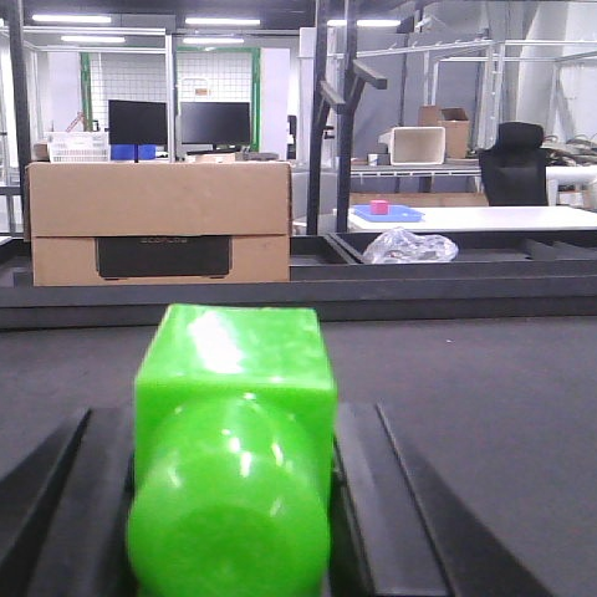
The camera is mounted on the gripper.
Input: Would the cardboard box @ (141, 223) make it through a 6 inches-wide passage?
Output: no
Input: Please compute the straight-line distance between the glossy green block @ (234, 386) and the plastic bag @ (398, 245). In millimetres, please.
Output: 1827 millimetres
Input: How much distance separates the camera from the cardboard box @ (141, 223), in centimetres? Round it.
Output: 107 centimetres
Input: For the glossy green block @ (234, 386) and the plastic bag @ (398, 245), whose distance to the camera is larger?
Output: the plastic bag
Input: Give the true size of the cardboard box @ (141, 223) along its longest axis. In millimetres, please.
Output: 444 millimetres
